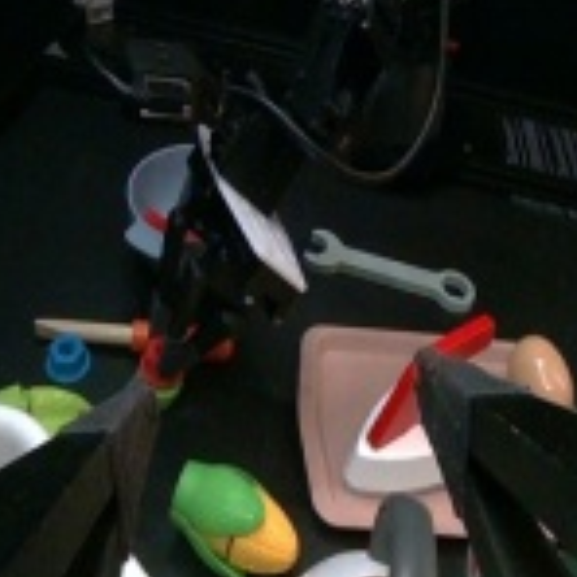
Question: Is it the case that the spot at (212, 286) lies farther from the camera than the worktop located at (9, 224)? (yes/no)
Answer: no

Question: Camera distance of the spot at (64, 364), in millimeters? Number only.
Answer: 494

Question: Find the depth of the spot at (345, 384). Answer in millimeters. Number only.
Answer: 534

